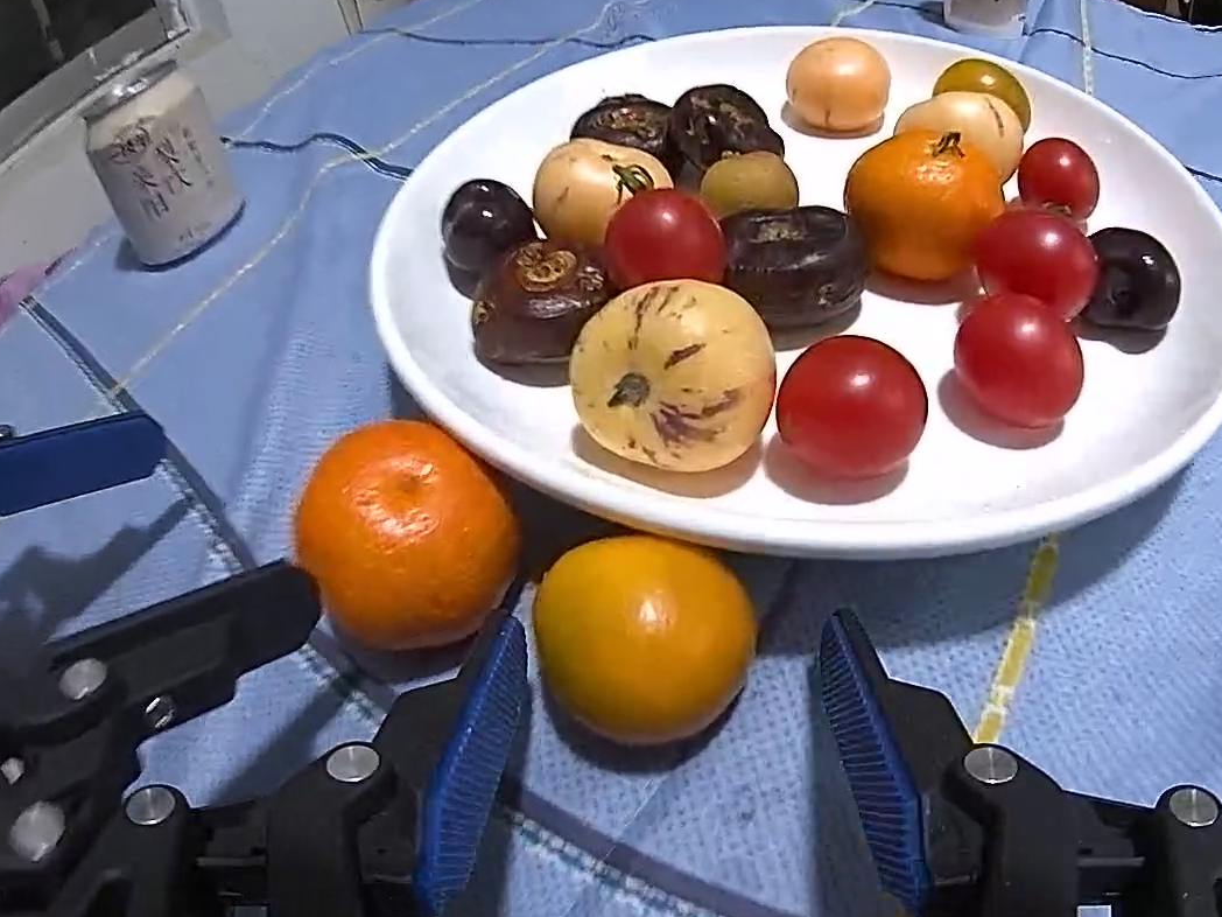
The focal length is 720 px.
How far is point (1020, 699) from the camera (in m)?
0.125
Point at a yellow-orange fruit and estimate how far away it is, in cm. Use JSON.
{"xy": [643, 637], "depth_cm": 11.0}
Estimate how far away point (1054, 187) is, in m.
0.192
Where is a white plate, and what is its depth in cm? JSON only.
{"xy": [1186, 397], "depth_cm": 13.4}
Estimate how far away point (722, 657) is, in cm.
11.2
